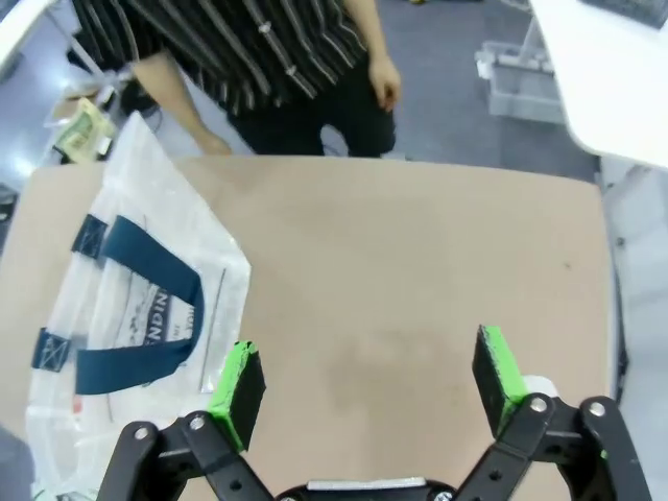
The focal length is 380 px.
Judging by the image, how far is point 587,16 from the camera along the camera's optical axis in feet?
1.898

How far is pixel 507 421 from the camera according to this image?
0.294ft

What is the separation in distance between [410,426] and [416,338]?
11.8cm

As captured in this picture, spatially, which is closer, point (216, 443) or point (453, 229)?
point (216, 443)

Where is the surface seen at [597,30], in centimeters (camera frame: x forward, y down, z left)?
(55.9, -50.2, -58.4)

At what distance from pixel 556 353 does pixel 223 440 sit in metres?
0.502

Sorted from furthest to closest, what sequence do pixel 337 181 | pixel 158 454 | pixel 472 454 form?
pixel 337 181 → pixel 472 454 → pixel 158 454

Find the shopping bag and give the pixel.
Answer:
(137, 303)

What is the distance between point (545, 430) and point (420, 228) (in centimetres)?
49.2

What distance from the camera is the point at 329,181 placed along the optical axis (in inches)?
24.06

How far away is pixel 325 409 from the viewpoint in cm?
48.8

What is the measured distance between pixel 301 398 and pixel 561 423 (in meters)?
0.456

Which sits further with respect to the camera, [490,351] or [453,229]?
[453,229]

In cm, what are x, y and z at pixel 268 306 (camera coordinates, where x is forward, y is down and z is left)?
(55.7, 6.6, 8.8)

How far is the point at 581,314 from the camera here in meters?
0.455

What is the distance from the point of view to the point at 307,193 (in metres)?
0.611

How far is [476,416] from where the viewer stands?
443 millimetres

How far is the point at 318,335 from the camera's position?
52.6 centimetres

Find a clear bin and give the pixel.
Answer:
[511, 78]
